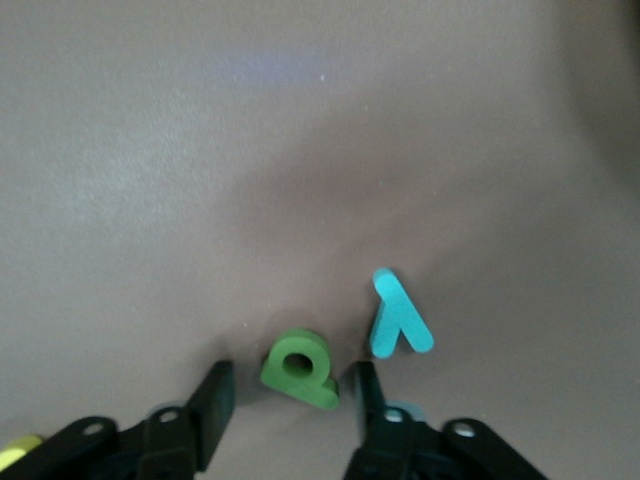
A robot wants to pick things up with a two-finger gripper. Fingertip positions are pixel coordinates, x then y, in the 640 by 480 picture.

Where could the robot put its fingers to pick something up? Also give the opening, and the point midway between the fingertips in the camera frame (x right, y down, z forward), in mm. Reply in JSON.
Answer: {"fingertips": [[308, 266], [479, 367]], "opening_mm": 80, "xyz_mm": [29, 30, 150]}

